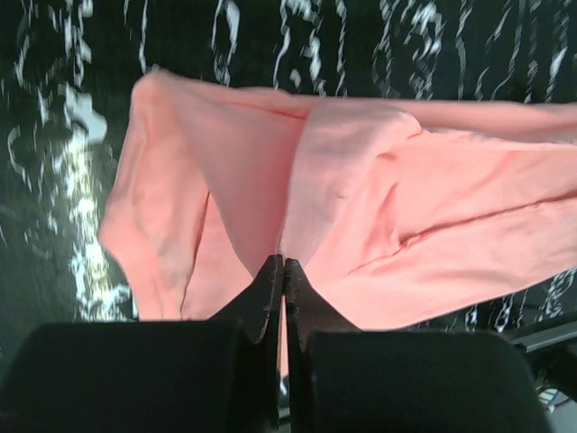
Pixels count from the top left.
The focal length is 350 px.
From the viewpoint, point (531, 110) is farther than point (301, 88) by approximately 8.2 cm.
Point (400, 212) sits 36.8 cm from the camera.
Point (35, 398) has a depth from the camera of 2.9 cm.
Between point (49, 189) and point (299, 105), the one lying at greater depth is point (299, 105).
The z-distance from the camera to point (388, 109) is 30.7 cm.
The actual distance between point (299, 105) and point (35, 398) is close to 28.6 cm.
